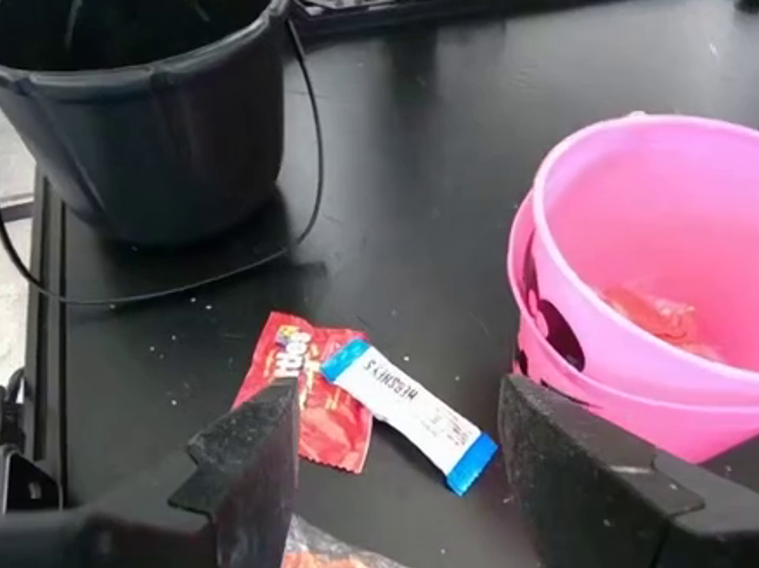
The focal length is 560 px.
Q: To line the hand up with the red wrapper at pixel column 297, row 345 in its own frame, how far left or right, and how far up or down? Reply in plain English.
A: You'd move 4.2 cm left and 7.4 cm down.
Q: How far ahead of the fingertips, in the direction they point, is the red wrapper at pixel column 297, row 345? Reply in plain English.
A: 19.1 cm along the approach axis.
